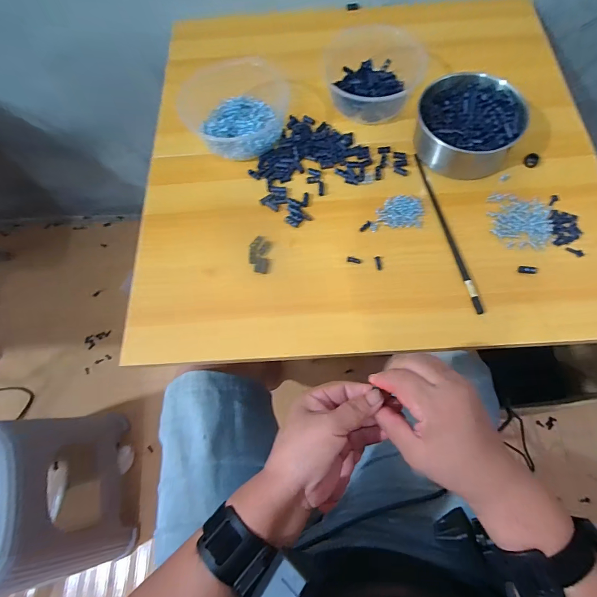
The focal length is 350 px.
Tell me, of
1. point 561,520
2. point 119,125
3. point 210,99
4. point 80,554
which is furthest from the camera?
point 119,125

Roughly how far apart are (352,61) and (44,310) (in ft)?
2.948

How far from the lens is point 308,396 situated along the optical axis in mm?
305

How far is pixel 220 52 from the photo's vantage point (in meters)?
0.554

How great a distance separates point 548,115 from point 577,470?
2.293 feet

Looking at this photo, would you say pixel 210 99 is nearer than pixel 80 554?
Yes

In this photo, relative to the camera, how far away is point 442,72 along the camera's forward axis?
515mm

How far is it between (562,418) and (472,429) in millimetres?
688

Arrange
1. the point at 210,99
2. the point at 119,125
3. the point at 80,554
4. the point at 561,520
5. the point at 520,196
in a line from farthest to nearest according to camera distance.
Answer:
the point at 119,125 → the point at 80,554 → the point at 210,99 → the point at 520,196 → the point at 561,520

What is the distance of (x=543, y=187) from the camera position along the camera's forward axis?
1.386 ft

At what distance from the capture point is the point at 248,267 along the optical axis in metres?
0.421

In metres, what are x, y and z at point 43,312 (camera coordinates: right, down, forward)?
(-0.630, 0.036, 0.922)

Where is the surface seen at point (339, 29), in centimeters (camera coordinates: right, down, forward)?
(6.4, -39.6, 53.4)

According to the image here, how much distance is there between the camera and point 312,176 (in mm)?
462

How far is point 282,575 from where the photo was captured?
226mm

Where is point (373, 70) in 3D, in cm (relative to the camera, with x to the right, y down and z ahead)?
(10.9, -32.0, 50.5)

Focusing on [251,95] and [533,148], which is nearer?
[533,148]

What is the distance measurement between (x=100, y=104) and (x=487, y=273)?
867 mm

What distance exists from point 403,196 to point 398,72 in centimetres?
20.5

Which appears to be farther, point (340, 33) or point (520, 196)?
point (340, 33)

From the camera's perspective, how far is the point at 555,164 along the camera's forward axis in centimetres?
42.8

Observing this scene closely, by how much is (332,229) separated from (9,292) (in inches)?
34.71

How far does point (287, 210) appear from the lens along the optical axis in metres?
0.443
